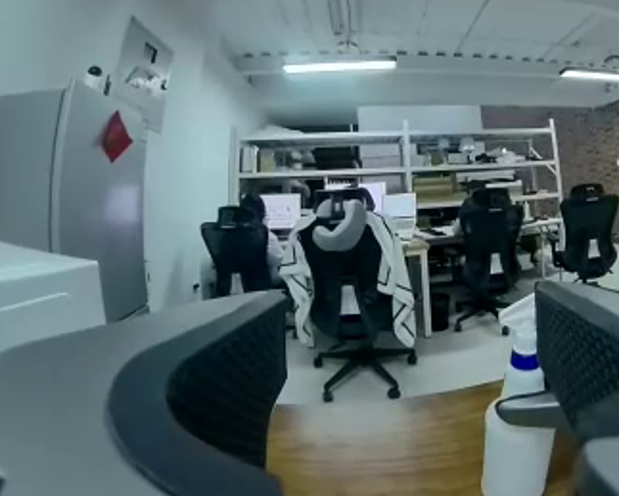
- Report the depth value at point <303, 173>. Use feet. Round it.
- 9 ft.
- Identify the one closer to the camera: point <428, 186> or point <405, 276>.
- Point <405, 276>.
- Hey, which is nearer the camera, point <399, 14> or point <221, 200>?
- Point <399, 14>.
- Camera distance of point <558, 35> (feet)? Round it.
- 5 ft.
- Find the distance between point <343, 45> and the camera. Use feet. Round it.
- 6 ft.
